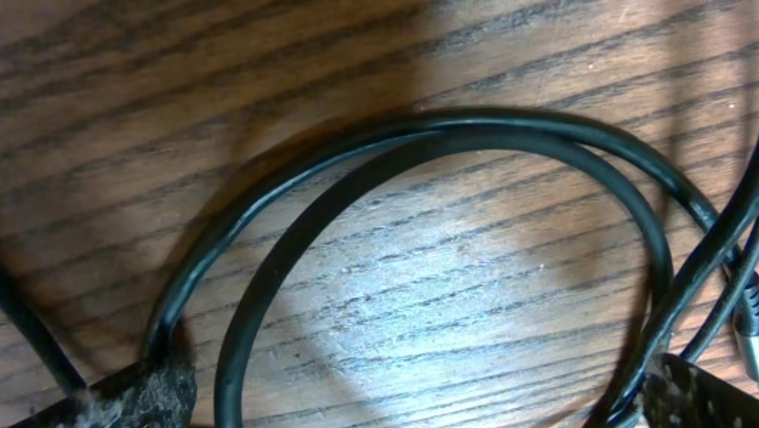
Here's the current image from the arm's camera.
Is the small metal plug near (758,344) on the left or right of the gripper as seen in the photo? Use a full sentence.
To reach the small metal plug near (758,344), the hand has to go right.
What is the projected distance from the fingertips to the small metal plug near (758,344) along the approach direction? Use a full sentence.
Measured along the approach axis, the fingertips are short of the small metal plug near (758,344) by 2.1 centimeters.
